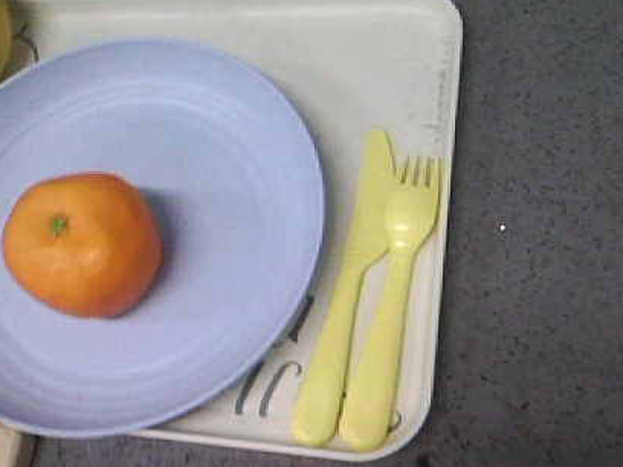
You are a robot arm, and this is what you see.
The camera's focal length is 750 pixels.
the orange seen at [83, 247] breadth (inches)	2.9
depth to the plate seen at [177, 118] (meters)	0.419
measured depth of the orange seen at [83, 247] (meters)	0.337
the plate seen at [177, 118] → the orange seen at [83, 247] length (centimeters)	12.1
